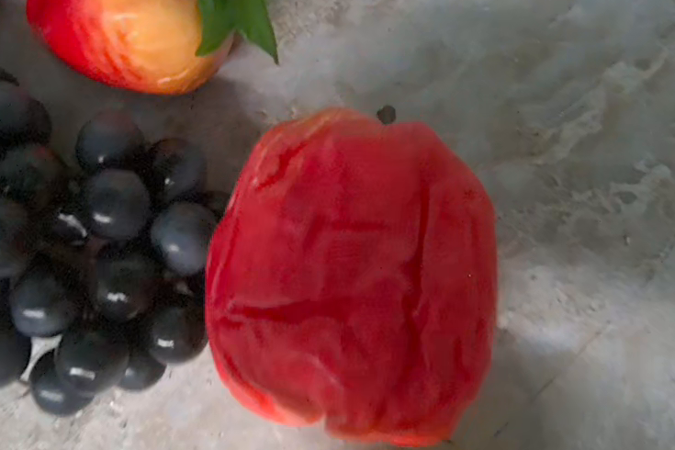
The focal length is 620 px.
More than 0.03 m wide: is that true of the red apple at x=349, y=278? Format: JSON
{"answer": true}
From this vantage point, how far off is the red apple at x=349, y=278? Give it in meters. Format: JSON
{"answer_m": 0.121}
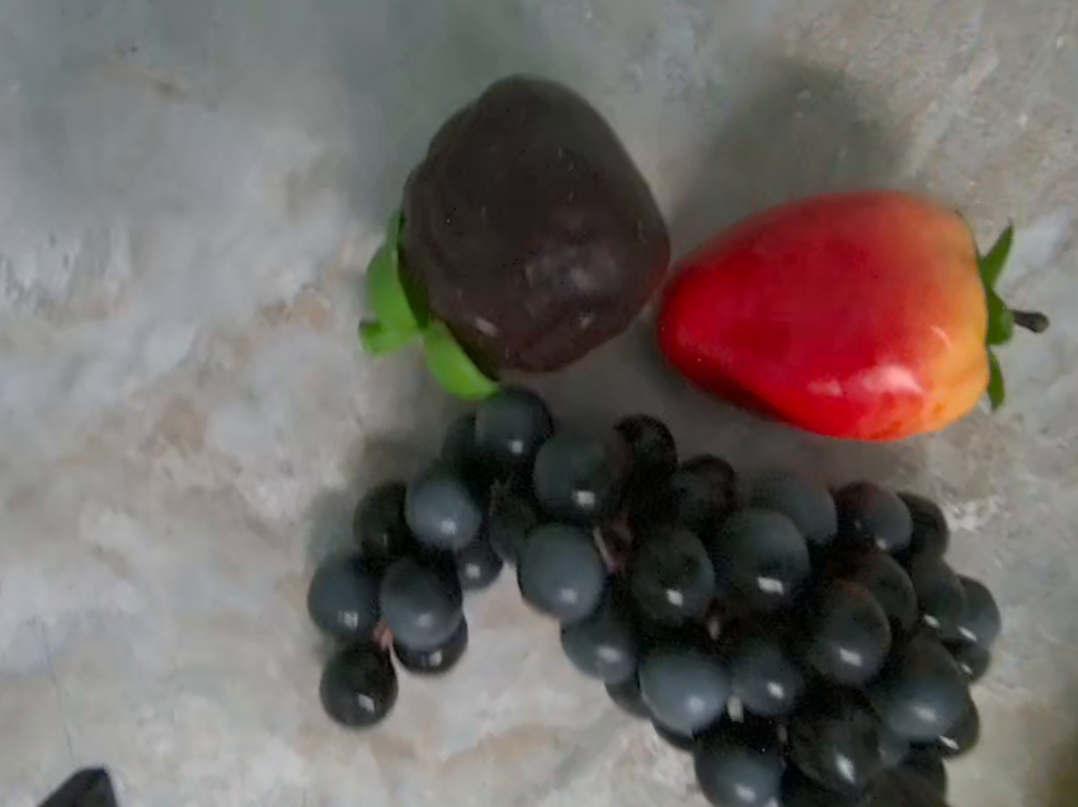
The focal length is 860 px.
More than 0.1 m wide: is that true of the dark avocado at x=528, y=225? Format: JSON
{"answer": false}
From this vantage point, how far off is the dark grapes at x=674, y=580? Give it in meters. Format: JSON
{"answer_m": 0.169}
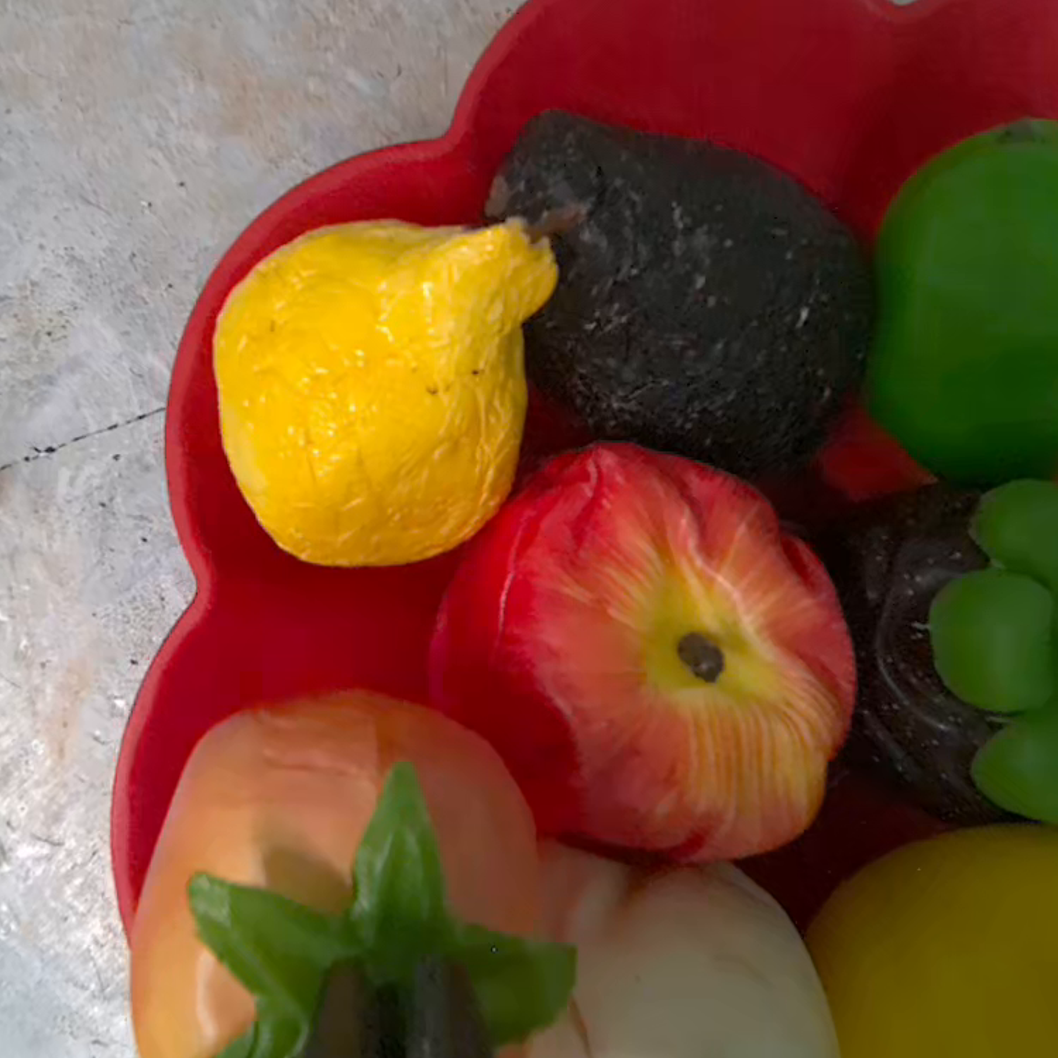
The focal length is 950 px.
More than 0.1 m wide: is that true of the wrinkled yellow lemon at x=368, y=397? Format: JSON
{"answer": false}
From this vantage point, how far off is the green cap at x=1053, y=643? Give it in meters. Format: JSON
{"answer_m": 0.149}
